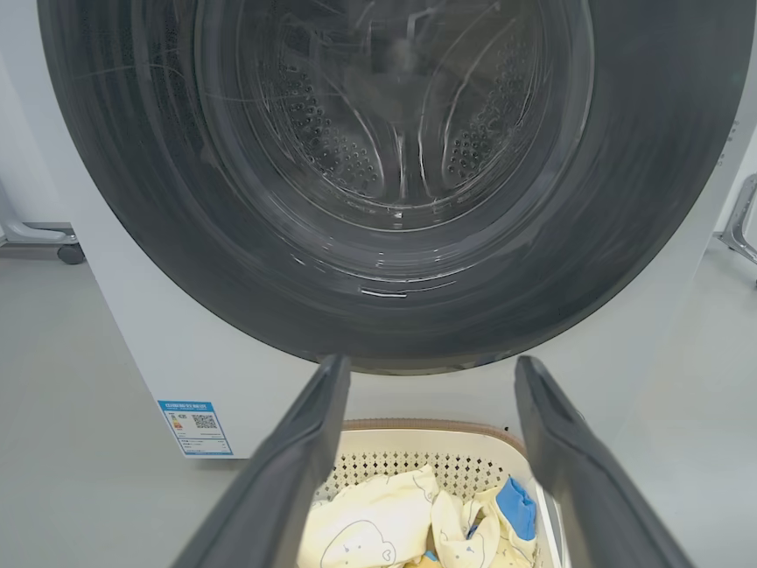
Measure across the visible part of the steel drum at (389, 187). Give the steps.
Actual size ≈ 45.7 cm
Endpoints: (97, 187), (703, 187)
Size in pixels = 703 - 97 = 606 px
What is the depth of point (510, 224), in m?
0.40
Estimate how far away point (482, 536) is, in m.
0.43
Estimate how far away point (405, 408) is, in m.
0.51
